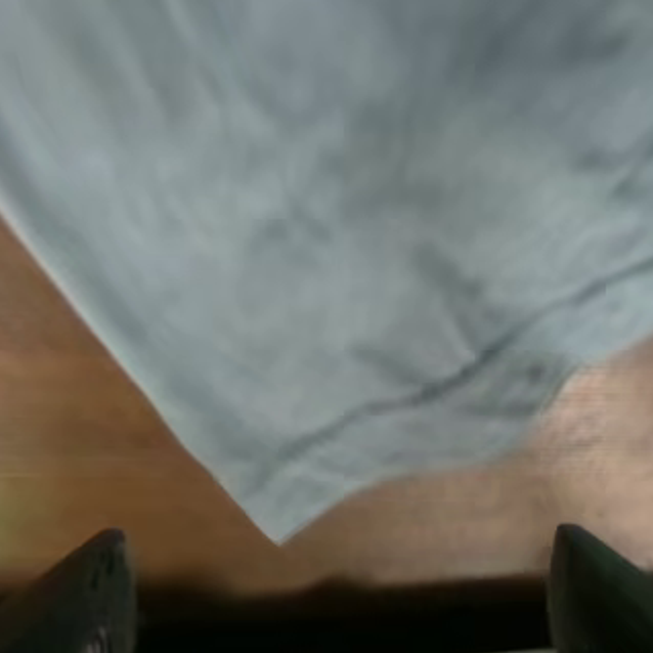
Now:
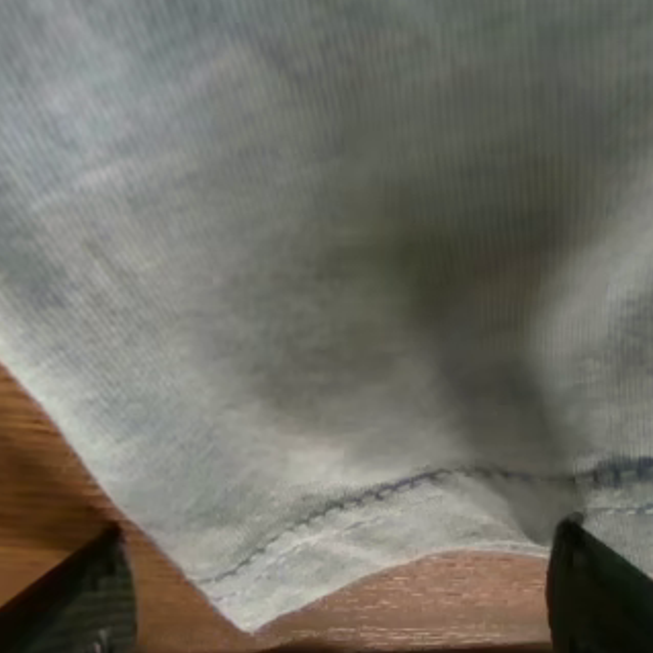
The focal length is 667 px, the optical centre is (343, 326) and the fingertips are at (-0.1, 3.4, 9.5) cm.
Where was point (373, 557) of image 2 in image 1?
[339, 480]
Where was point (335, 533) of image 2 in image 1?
[311, 464]
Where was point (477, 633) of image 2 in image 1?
[463, 562]
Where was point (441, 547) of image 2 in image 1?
[376, 470]
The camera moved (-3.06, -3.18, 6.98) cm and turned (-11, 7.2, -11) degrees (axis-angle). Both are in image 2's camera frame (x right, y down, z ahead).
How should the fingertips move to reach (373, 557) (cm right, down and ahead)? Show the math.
Match in image 1: (339, 480)
Lens distortion: small
Corrected for the turn = (339, 480) rotated by (11, -7.2, 11) degrees = (239, 339)
Shift in y = 339 - 557 = -218 px
Pixels from centre = 339 - 326 = 13 px
Depth = (focal length * move down - pixels from centre * move ahead) / shift = (667 * (-3.18) - 13 * 6.98) / (-218) = (-2121.06 - 90.74) / (-218) = -2211.8 / (-218) = 10.1 cm
Right of the camera = (x - centre x) * depth / focal length = (373 - 343) * 10.1 / 667 = 0.5 cm
Down from the camera = (y - centre y) * depth / focal length = (557 - 326) * 10.1 / 667 = 3.5 cm
From the fingertips = (right, down, depth) - fingertips = (0.5, 3.5, 10.1) - (-0.1, 3.4, 9.5) = (0.6, 0.1, 0.6) cm
Between the fingers? yes
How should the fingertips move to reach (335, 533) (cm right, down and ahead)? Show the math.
Match in image 1: (311, 464)
Lens distortion: small
Corrected for the turn = (311, 464) rotated by (11, -7.2, 11) degrees = (214, 319)
Shift in y = 319 - 533 = -214 px
Pixels from centre = 319 - 326 = -7 px
Depth = (focal length * move down - pixels from centre * move ahead) / shift = (667 * (-3.18) - (-7) * 6.98) / (-214) = (-2121.06 - (-48.86)) / (-214) = -2072.2 / (-214) = 9.7 cm
Right of the camera = (x - centre x) * depth / focal length = (335 - 343) * 9.7 / 667 = -0.1 cm
Down from the camera = (y - centre y) * depth / focal length = (533 - 326) * 9.7 / 667 = 3.0 cm
From the fingertips = (right, down, depth) - fingertips = (-0.1, 3.0, 9.7) - (-0.1, 3.4, 9.5) = (0.0, -0.4, 0.2) cm
Between the fingers? yes
